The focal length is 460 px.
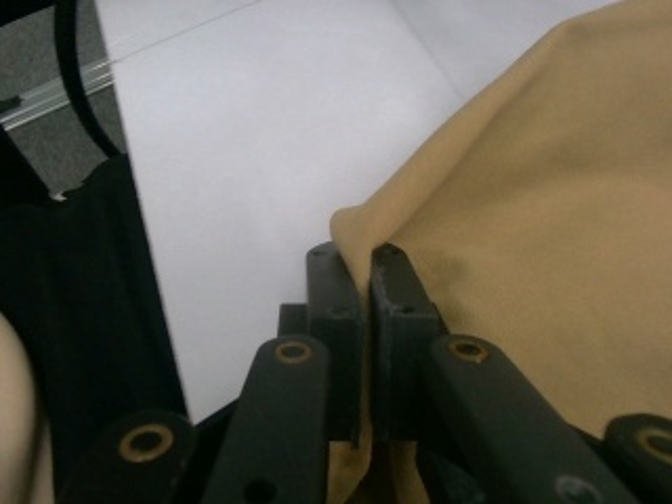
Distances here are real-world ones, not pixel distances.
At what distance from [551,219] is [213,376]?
94 millimetres

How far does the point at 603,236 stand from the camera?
0.103 metres

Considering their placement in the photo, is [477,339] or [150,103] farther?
[150,103]

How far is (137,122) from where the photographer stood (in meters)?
0.162

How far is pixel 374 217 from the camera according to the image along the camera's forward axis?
99 millimetres

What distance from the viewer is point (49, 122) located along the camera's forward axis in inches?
39.98

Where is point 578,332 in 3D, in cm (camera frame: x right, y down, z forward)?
(5.0, 1.7, 9.6)

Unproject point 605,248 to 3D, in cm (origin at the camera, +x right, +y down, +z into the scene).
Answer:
(5.9, -0.1, 10.2)

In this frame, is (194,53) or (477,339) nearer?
(477,339)

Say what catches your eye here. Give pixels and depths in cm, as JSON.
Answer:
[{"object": "tan cloth", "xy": [580, 229], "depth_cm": 10.5}]

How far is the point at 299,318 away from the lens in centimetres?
8.9

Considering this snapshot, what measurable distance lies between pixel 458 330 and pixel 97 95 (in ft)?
3.724

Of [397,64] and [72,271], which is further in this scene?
[72,271]

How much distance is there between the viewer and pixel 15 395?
0.189m

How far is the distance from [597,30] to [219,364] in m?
0.138

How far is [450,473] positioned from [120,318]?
0.211m

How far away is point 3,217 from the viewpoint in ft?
0.955

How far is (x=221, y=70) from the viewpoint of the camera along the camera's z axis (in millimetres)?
167
